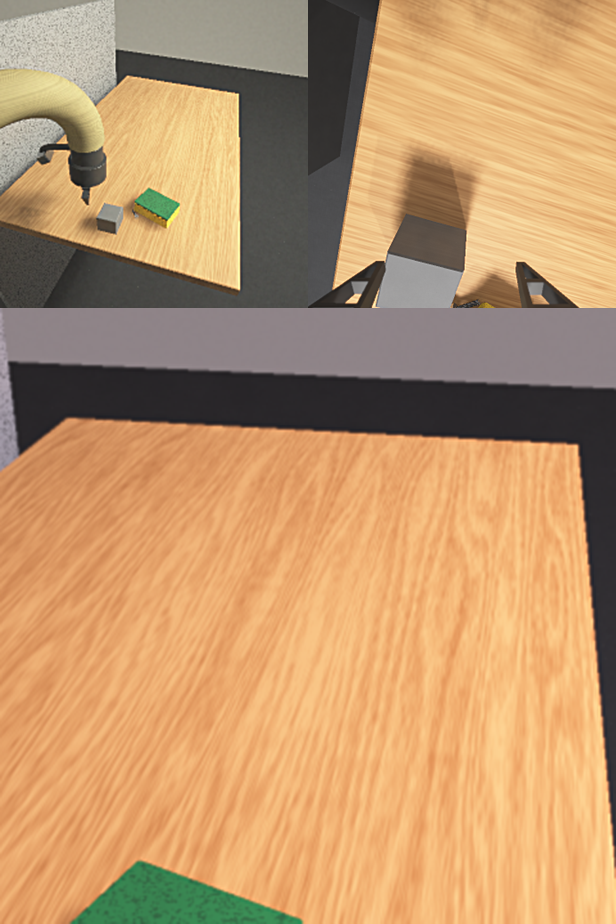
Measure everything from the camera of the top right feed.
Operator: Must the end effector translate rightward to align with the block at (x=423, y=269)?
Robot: no
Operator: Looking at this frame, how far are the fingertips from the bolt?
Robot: about 13.5 cm
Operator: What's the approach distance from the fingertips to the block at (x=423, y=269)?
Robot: about 3.3 cm
